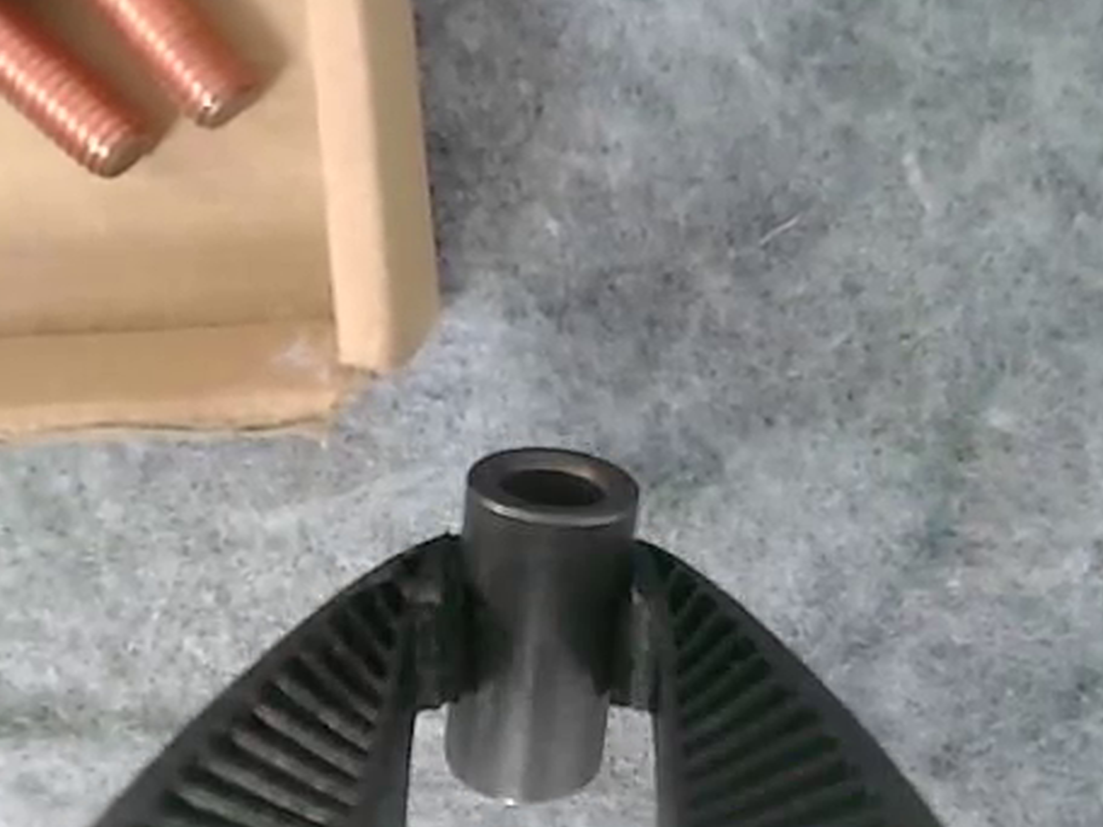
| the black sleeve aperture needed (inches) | 0.7 |
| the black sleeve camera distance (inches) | 4.6 |
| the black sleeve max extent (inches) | 1.6 |
